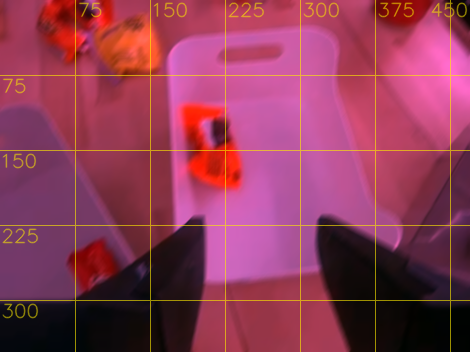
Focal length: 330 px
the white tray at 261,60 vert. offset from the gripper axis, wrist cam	up by 51 mm
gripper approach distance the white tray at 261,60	227 mm
